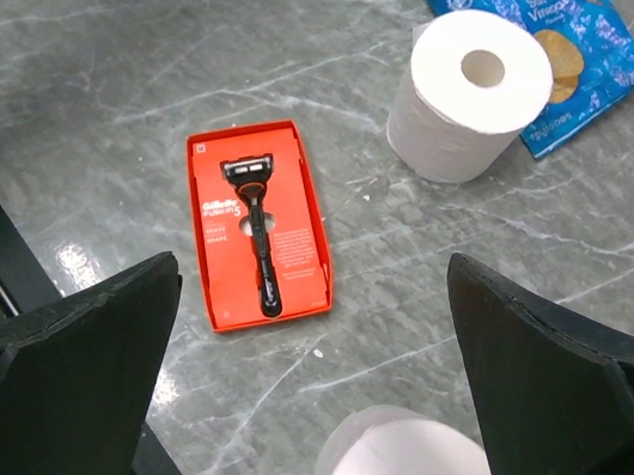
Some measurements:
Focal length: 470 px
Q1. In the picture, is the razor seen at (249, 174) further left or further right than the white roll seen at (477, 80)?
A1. left

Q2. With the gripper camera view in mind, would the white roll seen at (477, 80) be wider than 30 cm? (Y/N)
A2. N

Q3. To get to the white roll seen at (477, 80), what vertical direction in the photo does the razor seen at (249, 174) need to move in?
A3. up

